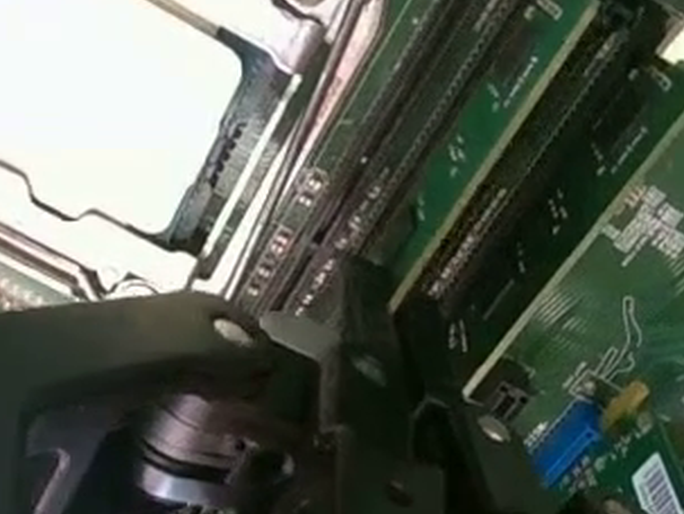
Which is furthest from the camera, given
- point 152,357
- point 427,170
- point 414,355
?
point 427,170

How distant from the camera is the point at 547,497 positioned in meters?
0.116

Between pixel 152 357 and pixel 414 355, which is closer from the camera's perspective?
pixel 152 357

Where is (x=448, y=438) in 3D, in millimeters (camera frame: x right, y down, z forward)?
(15, 25, 124)

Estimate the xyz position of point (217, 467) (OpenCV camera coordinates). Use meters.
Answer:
(-0.016, 0.027, 0.112)

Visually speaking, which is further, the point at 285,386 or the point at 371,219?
the point at 371,219

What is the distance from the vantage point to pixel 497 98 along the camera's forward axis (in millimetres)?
153

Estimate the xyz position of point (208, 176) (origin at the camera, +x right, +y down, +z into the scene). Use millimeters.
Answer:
(-24, -14, 165)

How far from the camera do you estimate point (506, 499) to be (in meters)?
0.110

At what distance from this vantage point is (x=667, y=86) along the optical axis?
137 mm

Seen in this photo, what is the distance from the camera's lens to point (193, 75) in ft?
0.511

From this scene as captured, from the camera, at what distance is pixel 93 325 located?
10.4 centimetres

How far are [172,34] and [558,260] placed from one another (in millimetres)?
73

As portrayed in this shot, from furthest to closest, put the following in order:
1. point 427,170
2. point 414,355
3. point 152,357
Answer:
1. point 427,170
2. point 414,355
3. point 152,357

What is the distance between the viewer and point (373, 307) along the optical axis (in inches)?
5.92

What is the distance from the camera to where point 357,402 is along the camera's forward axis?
116mm

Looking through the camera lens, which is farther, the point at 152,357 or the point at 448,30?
the point at 448,30

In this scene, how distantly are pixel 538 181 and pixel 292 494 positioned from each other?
0.083 meters

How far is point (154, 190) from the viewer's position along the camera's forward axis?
0.165m

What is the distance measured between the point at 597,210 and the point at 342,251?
5.2 cm

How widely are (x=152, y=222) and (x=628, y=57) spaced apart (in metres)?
0.087

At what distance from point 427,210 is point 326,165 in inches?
0.80

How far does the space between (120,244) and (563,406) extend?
9.6cm
